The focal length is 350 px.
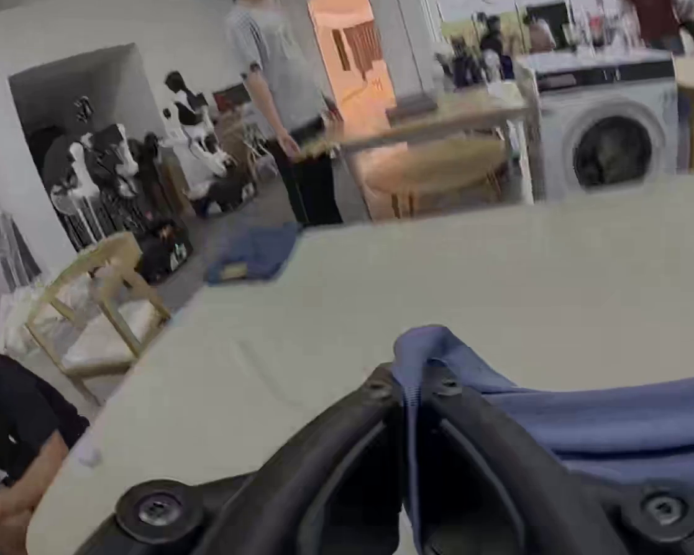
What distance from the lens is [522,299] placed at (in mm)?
578

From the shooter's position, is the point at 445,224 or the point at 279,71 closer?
the point at 445,224

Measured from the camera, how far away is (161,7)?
366.9 cm

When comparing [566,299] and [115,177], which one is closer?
[566,299]

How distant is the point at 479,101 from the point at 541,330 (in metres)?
1.132

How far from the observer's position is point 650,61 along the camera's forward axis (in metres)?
0.749

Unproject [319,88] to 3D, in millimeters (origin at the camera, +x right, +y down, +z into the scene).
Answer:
(-159, -898, 1540)

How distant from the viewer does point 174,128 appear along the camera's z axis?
313.0cm

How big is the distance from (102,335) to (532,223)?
5.226 ft

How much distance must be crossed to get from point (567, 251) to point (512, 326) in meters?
0.239

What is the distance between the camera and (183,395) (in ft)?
2.139

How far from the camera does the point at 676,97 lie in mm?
773

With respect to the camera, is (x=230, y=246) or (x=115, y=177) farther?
(x=115, y=177)

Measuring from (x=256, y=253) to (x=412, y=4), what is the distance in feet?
18.586

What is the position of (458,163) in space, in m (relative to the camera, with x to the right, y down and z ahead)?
(0.522, -0.532, 1.539)

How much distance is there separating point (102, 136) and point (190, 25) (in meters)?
3.381

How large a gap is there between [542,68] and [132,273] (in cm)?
165.5

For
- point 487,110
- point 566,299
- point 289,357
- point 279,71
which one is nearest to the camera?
point 566,299

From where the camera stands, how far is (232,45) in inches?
50.18

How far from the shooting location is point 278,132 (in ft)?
4.599

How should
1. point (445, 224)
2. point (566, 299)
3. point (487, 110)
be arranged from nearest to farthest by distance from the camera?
1. point (566, 299)
2. point (445, 224)
3. point (487, 110)

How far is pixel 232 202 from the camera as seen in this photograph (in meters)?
3.495

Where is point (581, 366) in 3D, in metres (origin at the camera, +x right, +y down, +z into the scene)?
(0.325, 0.143, 0.426)
